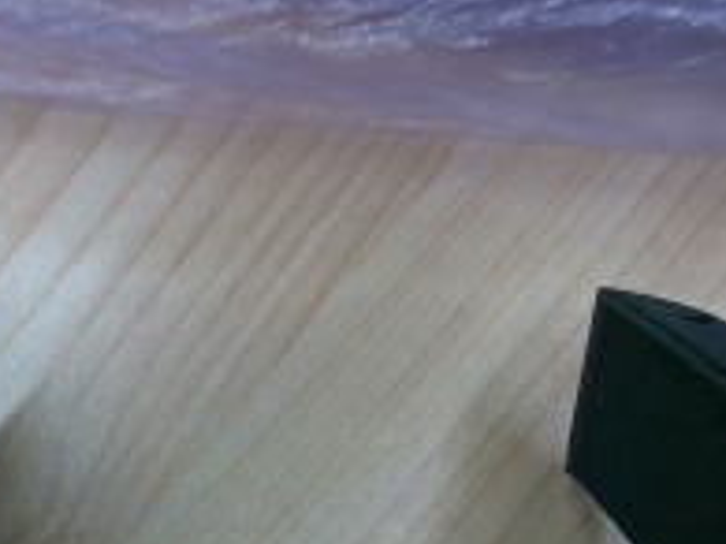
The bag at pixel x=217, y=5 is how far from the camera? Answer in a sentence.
Its depth is about 5.6 inches.
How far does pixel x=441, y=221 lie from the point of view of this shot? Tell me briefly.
Roughly 5.1 inches from the viewpoint.
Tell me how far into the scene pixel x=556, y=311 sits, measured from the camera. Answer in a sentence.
That's 4.9 inches.
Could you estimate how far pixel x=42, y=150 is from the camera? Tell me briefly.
About 4.9 inches.
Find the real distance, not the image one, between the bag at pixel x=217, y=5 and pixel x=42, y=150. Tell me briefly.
Roughly 1.6 inches in a straight line.
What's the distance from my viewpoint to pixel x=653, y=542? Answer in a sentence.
I'd estimate 3.4 inches.
